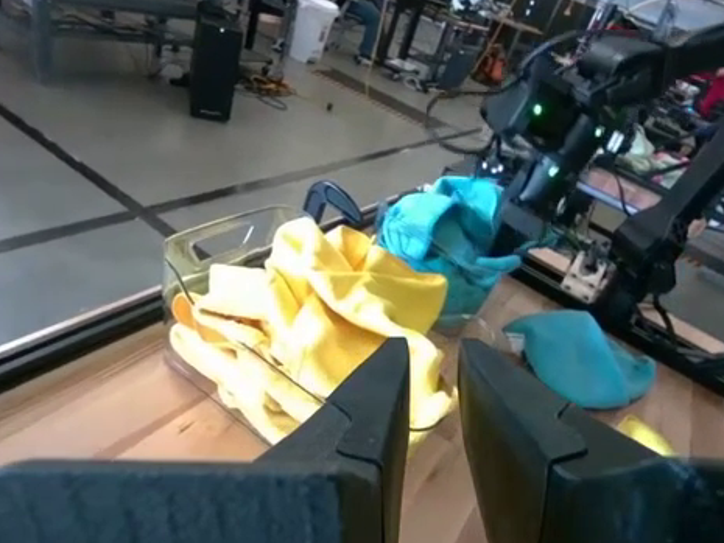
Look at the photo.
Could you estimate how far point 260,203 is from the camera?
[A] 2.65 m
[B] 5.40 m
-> [A]
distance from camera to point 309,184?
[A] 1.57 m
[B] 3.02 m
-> [B]
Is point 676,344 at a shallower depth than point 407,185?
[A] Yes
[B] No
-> [A]
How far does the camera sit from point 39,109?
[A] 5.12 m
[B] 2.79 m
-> [B]
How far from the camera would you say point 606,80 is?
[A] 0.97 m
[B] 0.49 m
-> [B]
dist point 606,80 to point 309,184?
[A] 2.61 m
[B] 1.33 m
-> [A]
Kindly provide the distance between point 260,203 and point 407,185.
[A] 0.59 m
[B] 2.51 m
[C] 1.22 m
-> [C]
